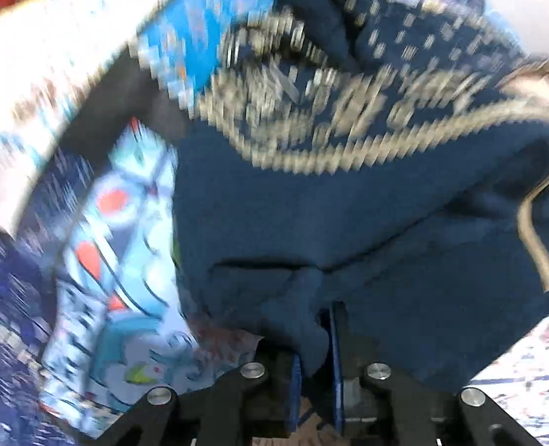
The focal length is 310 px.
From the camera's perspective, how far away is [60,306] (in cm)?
12.6

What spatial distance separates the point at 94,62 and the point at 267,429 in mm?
180

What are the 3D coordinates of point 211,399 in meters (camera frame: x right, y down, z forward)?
(-0.018, 0.045, 0.069)

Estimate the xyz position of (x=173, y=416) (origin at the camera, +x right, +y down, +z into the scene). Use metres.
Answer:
(-0.028, 0.049, 0.064)

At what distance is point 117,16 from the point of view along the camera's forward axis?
13.6cm

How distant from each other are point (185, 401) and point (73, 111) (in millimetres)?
140

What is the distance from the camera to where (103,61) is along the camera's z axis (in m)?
0.13

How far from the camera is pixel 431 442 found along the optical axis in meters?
0.05

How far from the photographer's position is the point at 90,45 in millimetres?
126

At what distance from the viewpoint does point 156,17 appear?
15.0 centimetres

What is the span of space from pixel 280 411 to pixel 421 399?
0.122ft

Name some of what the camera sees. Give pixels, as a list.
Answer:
- patterned bedspread [117, 223]
- large navy garment [391, 223]

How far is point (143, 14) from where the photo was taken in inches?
5.67

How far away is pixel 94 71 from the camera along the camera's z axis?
0.419 feet
